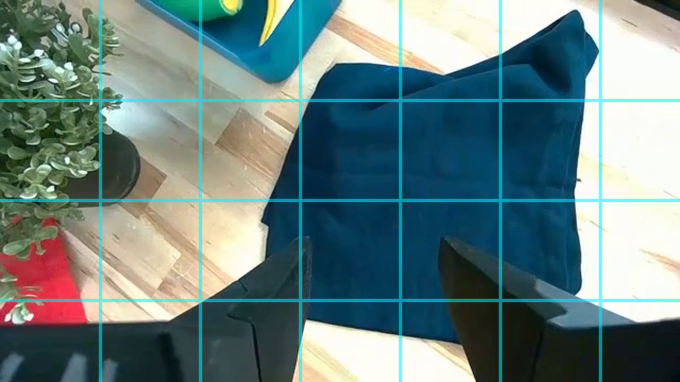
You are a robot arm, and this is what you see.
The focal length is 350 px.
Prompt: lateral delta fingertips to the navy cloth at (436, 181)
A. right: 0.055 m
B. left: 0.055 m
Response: A. right: 0.055 m

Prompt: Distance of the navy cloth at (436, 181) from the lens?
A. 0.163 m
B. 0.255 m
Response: B. 0.255 m

